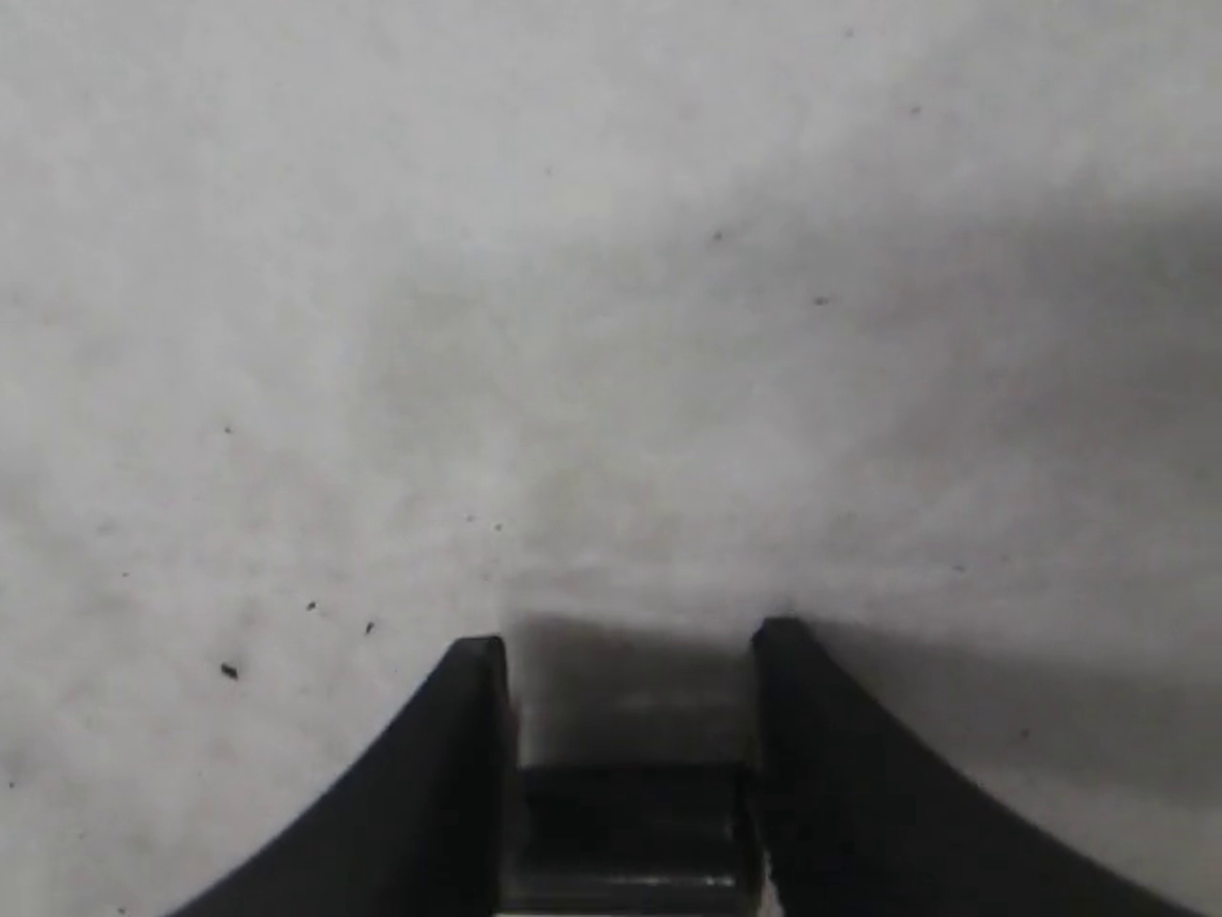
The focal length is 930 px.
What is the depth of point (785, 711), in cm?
9.8
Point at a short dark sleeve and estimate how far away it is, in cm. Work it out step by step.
Position in the image: (631, 831)
Endpoints: (526, 839), (758, 839)
Span in pixels = 758 - 526 = 232 px
Actual span ≈ 2.8 cm
Depth = focal length × actual span / span in pixels = 930 × 2.8 / 232 = 11.2 cm
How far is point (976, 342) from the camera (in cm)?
9.5
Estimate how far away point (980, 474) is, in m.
0.10
